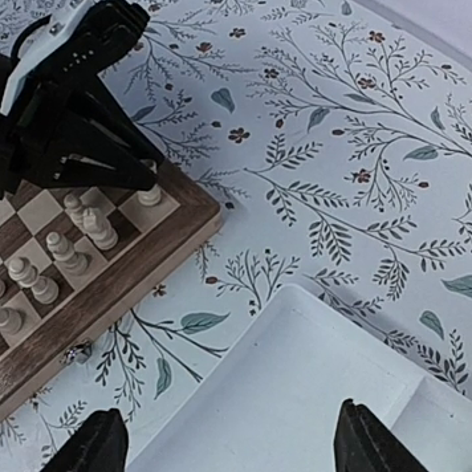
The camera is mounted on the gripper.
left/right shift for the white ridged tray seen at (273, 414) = 3.1 centimeters to the right
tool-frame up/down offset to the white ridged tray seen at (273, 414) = 14.2 centimeters down
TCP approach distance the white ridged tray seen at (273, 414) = 11.3 centimeters
